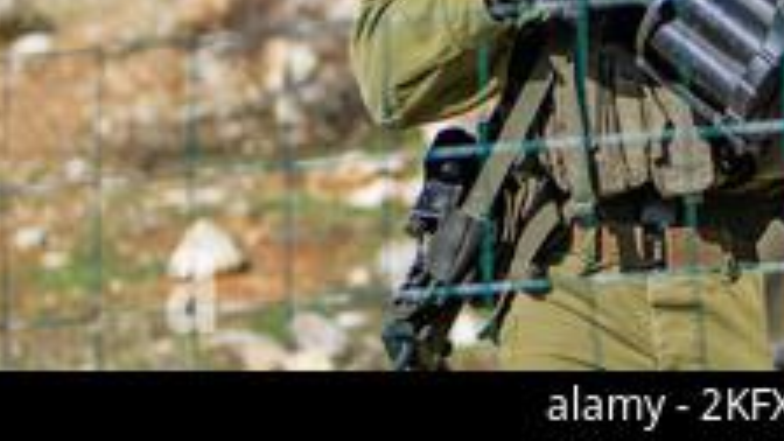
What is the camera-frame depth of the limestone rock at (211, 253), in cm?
812.9
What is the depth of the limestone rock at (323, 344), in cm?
733.6
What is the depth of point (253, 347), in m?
7.219
